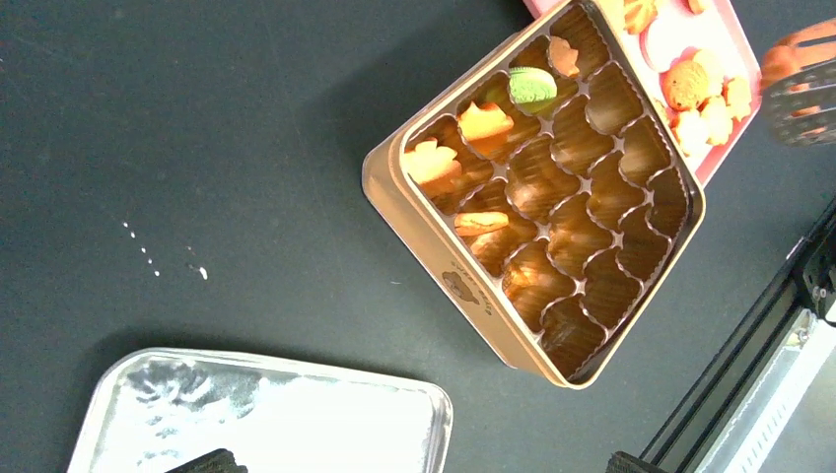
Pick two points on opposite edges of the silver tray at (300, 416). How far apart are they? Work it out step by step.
Actual size ≈ 18.5 cm
Opposite edges: (88, 410), (452, 410)
Apparent size = 452 - 88 = 364 px
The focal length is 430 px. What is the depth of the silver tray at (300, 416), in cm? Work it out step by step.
Distance = focal length · actual size / apparent size = 430 · 18.5 / 364 = 21.9 cm
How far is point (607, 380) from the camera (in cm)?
33.4
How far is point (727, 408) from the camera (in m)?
0.399
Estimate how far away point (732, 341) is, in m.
0.406
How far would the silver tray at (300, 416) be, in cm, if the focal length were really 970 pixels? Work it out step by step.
Distance = focal length · actual size / apparent size = 970 · 18.5 / 364 = 49.3 cm
